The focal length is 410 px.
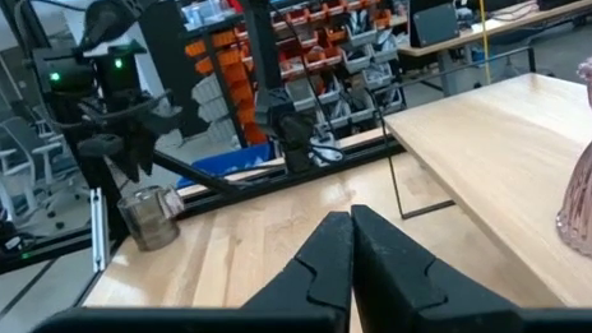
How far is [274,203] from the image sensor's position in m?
0.750

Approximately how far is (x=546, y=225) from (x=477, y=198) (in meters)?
0.054

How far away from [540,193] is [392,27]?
2424 mm

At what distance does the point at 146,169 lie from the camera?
683 mm

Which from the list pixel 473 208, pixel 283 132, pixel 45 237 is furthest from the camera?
pixel 45 237

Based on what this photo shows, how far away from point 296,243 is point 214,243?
0.500ft

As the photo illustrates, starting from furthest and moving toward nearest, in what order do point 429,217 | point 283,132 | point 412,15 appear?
point 412,15, point 283,132, point 429,217

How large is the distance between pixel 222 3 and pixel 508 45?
246.1 centimetres

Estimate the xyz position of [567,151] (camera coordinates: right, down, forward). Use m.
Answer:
(0.207, -0.012, 0.304)

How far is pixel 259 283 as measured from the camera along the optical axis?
529mm

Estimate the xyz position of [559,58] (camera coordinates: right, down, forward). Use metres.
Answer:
(2.262, -0.929, 3.377)

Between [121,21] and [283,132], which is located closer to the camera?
[121,21]

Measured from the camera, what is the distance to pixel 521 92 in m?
0.453

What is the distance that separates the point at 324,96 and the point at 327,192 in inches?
67.80

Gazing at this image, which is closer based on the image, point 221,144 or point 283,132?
point 283,132

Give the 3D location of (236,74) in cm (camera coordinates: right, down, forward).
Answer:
(-38.5, -60.3, 267.8)

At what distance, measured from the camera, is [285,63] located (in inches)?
96.13

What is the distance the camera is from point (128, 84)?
24.39 inches

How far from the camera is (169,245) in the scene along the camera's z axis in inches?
28.31

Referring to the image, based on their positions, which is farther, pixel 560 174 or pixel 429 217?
pixel 429 217

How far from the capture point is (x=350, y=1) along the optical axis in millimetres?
2262

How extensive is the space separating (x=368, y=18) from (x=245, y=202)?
5.955ft

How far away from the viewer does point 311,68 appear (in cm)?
241.3
